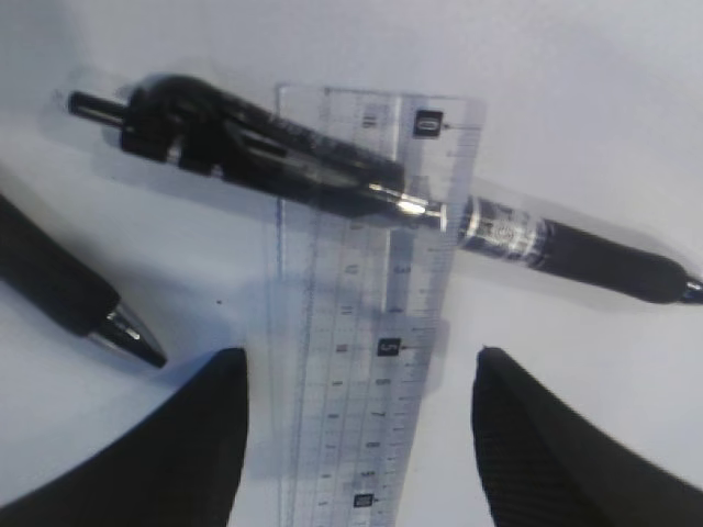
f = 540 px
Input: More than 1.2in between the camera and the point at [586, 455]? True or false?
Output: True
Input: More than 7in between the camera and the translucent ruler @ [361, 328]? True or false?
Output: False
Input: More than 2in between the camera and the black pen @ [328, 165]? True or false?
Output: True
Input: More than 5in between the camera and the point at [102, 507]? True or false?
Output: False
Input: More than 3in between the camera and the point at [230, 265]? True or false?
Output: True
Input: More than 2in between the camera and the point at [571, 239]? True or false?
Output: True
Input: Kindly provide the distance between the translucent ruler @ [361, 328] and the black pen @ [328, 165].
Output: ~1.6in
